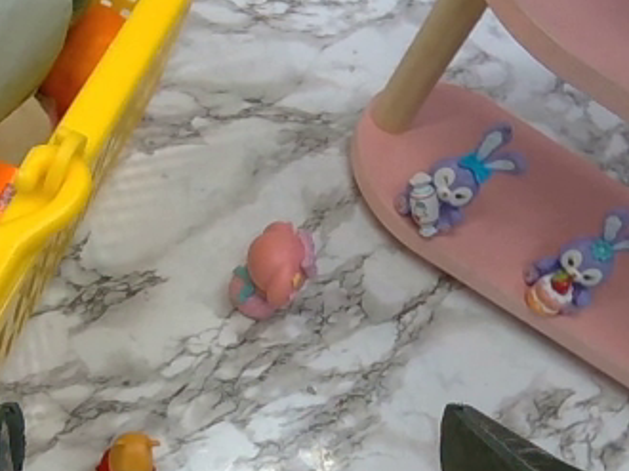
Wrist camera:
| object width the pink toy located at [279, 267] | 4 cm. |
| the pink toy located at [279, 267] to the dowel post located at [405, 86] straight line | 18 cm. |
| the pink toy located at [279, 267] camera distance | 45 cm. |
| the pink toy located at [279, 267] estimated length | 7 cm. |
